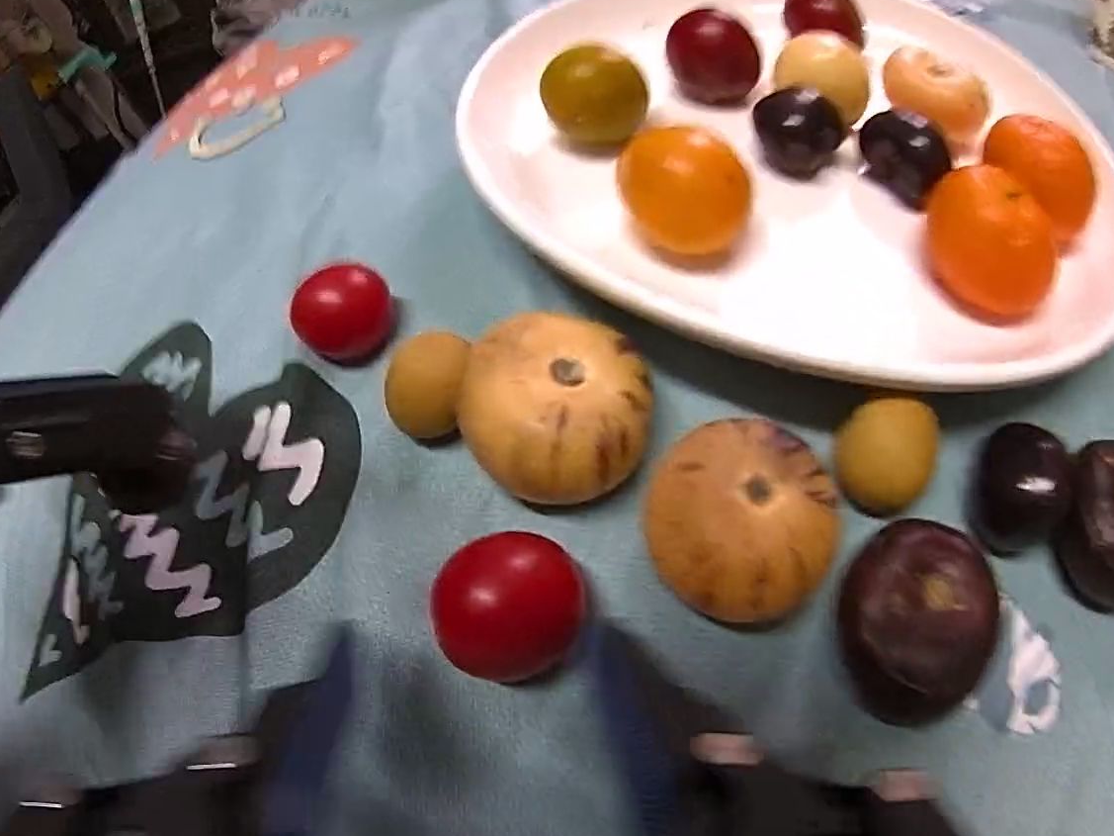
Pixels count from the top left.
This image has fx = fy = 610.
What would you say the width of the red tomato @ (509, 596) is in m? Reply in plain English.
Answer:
Something like 0.031 metres.
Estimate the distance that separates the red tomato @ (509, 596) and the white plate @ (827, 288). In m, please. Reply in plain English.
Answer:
I get 0.124 metres.
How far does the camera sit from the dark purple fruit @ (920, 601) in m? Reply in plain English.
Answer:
Somewhere near 0.096 metres.
